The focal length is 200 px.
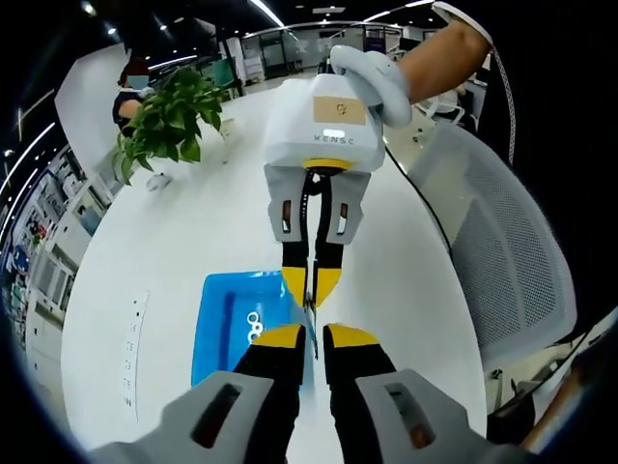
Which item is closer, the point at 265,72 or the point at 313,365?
the point at 313,365

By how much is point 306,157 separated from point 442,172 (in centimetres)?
37.3

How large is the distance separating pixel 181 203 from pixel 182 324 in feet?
1.137

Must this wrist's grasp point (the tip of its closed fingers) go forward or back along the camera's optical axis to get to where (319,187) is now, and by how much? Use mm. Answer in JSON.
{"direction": "forward", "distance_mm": 60}

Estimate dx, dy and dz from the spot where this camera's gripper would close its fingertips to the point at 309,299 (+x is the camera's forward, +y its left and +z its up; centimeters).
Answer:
(7.3, 0.8, -0.5)

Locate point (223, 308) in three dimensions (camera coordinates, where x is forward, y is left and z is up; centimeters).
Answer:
(27.2, 13.6, -11.4)

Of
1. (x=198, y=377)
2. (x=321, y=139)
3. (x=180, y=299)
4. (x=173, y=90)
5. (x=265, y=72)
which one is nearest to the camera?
(x=321, y=139)

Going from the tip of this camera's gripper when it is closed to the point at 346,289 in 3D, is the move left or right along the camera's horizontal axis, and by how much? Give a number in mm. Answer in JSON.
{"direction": "right", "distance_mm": 43}

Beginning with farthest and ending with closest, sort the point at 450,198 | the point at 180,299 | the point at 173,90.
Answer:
1. the point at 173,90
2. the point at 450,198
3. the point at 180,299

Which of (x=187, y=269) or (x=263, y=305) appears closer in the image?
(x=263, y=305)

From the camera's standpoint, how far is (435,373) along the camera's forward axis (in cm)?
18.2

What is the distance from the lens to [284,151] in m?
0.090

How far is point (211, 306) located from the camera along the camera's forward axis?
0.247 m

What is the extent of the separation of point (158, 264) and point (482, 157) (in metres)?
0.675

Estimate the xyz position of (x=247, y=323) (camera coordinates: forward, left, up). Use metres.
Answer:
(0.261, 0.094, -0.129)

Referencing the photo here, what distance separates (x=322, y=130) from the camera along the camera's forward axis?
85mm

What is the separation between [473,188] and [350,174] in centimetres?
29.1

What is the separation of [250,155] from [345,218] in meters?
0.513

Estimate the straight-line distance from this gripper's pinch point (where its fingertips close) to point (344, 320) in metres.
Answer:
0.153

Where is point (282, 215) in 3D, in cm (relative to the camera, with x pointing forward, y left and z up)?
(16.1, 2.5, 1.4)

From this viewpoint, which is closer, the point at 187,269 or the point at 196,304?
the point at 196,304

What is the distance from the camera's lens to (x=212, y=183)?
0.507 metres

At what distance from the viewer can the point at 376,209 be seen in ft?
1.217

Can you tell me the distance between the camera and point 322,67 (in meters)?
0.109

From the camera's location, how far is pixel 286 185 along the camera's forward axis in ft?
0.500

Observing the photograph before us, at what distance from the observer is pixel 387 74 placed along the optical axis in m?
0.076

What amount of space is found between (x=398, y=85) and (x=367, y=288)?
25.5 cm
